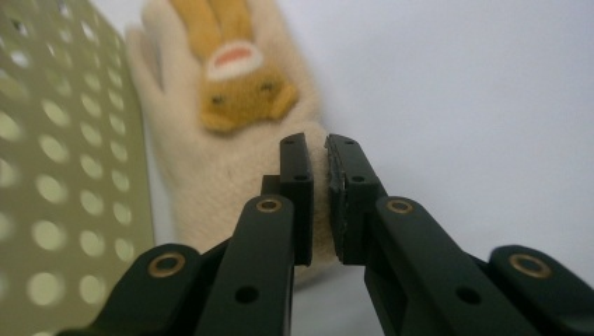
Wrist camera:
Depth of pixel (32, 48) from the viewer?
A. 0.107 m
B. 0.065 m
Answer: A
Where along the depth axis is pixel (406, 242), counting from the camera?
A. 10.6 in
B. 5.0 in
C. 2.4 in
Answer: C
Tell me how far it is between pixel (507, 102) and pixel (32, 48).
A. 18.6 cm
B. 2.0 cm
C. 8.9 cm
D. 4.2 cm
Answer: A
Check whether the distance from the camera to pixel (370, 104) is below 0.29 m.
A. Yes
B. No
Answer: A
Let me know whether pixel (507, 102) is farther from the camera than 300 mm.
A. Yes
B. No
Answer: B
